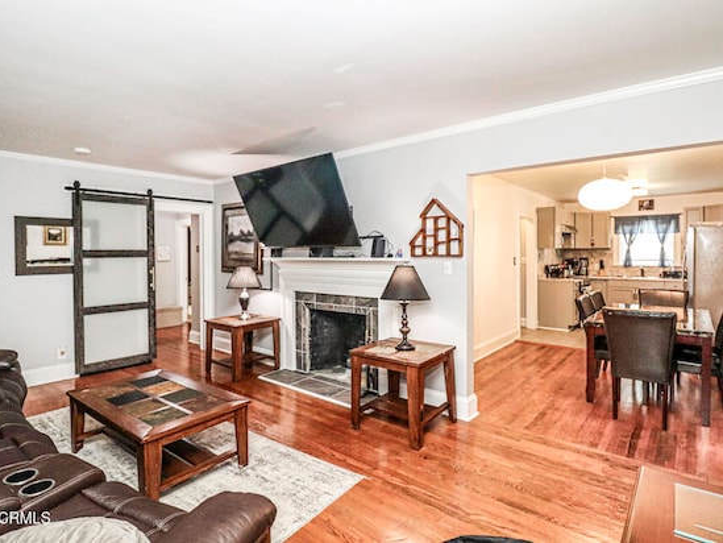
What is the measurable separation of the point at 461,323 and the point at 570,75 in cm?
188

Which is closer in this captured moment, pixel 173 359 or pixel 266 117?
pixel 266 117

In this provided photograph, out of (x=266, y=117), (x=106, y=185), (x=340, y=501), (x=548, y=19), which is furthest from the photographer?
(x=106, y=185)

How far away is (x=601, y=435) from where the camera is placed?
3.10 m

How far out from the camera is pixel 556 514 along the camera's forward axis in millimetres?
2159

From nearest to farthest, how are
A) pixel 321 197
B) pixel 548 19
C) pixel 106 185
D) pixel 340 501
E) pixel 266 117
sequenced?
1. pixel 548 19
2. pixel 340 501
3. pixel 266 117
4. pixel 321 197
5. pixel 106 185

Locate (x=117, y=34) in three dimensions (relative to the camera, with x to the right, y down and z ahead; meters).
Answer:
(-1.12, -1.09, 1.90)

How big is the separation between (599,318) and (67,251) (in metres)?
5.49

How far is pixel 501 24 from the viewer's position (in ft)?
6.13

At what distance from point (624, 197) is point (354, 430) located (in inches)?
142

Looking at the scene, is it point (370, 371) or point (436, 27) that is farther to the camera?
point (370, 371)

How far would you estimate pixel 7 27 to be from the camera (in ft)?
5.98

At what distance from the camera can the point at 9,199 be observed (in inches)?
161

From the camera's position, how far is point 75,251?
4.51m

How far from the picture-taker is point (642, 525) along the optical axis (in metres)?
1.01

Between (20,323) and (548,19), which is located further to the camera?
(20,323)

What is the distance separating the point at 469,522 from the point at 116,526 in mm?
1712

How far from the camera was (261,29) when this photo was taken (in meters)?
1.88

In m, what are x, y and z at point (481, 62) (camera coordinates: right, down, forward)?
(0.63, -1.11, 2.23)

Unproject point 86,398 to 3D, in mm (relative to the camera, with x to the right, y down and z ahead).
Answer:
(-1729, 797, 2594)

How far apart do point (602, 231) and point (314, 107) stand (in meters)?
6.95

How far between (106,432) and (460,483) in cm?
233

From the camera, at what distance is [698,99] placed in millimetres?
2430
